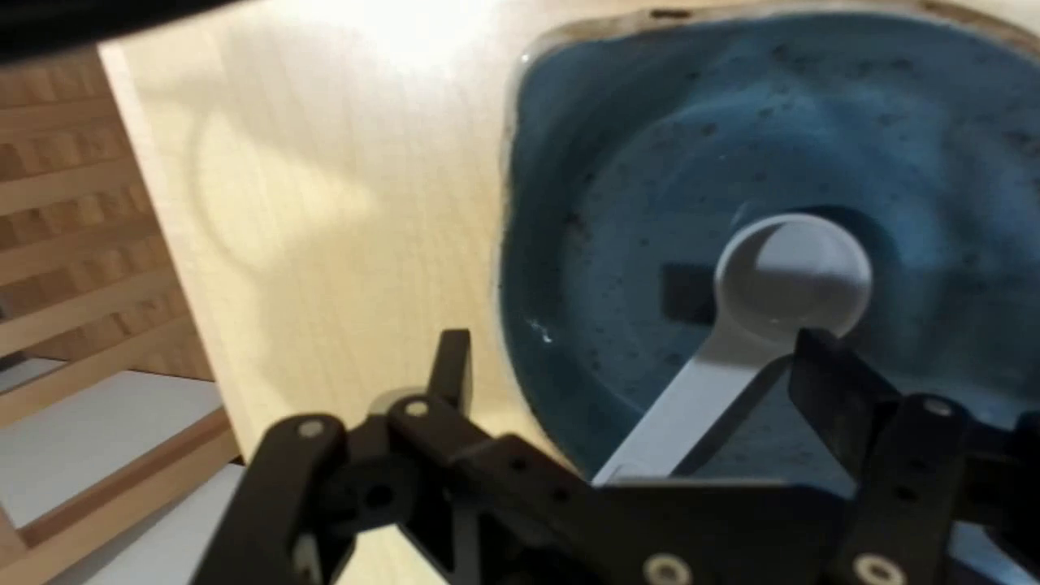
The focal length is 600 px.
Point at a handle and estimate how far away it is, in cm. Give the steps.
Location: (717, 374)
Endpoints: (664, 392), (706, 432)
Apparent span = √((706 - 664)² + (432 - 392)²) = 58 px
Actual span ≈ 2.0 cm
Distance = focal length · actual span / apparent span = 600 · 2.0 / 58 = 20.7 cm
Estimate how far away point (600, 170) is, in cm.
19.9
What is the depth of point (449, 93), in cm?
22.0
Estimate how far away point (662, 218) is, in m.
0.202
